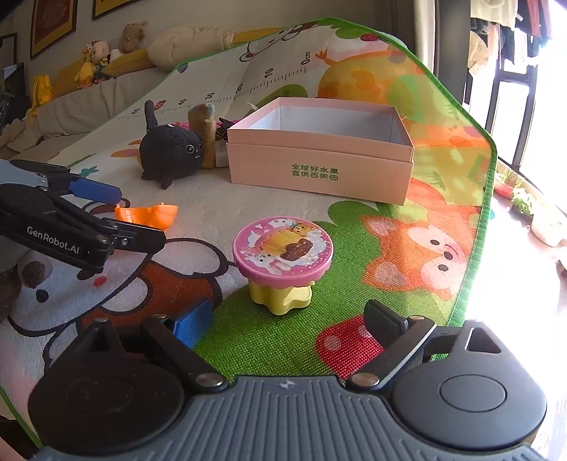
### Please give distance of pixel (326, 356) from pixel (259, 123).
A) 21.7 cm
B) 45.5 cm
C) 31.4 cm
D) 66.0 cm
C

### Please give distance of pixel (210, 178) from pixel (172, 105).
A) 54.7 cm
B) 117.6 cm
A

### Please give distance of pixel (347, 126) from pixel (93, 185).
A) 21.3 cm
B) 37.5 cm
B

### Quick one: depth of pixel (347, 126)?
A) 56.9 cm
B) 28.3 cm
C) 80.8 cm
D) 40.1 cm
D

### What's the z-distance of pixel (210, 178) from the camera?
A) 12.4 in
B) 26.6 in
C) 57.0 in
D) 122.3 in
A

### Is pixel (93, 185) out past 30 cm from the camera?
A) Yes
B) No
B

